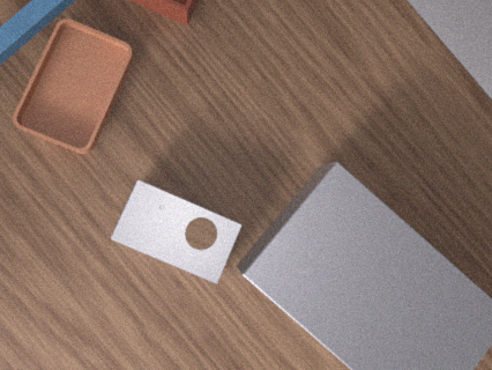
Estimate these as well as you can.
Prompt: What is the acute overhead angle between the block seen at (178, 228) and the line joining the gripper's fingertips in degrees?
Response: 23

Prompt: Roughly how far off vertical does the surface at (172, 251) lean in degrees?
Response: 90

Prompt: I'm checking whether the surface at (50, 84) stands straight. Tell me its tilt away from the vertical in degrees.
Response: 90

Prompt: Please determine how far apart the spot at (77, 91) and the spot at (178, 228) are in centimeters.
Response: 13.3

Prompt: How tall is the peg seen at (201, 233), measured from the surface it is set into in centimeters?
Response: 0.7

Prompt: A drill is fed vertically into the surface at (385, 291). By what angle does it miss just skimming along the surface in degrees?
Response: 90

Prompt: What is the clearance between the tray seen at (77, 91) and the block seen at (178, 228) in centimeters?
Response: 4.4

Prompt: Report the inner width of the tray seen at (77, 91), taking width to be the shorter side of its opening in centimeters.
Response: 5.5

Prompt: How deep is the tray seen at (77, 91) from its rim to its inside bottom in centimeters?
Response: 1.1

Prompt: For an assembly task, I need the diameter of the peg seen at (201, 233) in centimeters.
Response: 2.3

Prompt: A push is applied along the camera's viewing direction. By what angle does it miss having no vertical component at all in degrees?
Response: 83

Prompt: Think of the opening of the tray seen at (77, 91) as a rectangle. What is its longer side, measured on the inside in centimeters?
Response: 8.6

